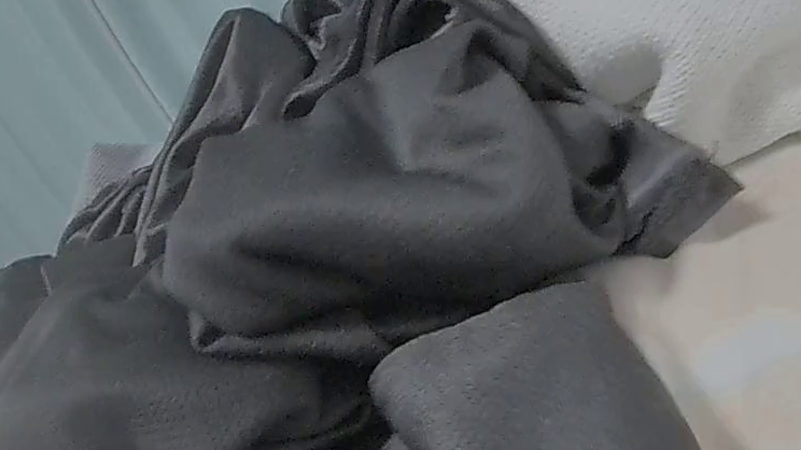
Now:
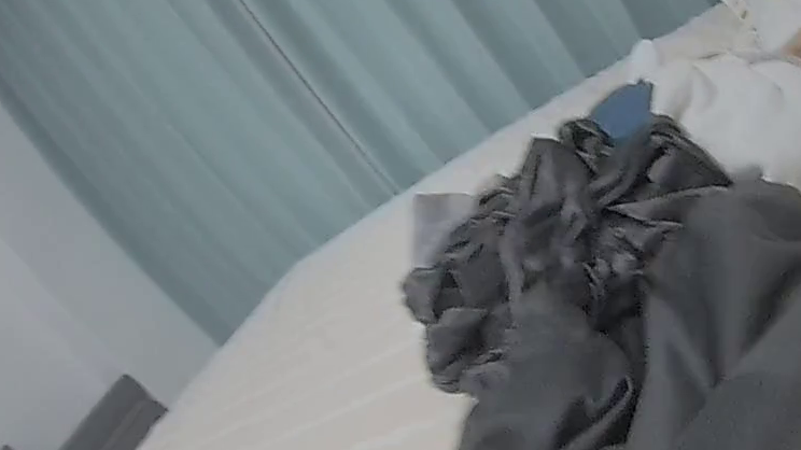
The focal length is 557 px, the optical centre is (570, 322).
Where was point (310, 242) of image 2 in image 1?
hidden
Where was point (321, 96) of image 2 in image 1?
[128, 49]
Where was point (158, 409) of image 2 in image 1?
out of view
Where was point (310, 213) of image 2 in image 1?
hidden
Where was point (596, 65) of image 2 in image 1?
hidden
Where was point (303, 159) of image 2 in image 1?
[104, 125]
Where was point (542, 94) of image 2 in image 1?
hidden
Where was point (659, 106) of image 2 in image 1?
out of view
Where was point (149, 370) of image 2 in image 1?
out of view
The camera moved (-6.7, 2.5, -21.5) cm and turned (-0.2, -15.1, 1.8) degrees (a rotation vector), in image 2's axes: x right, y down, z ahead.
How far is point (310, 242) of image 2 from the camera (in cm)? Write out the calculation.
Match in image 1: hidden, so can't triangulate
Estimated depth ~ 215.3 cm
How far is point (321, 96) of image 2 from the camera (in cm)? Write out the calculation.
Match in image 1: (128, 49)
Lens distortion: too large to triangulate
Estimated depth ~ 171.7 cm
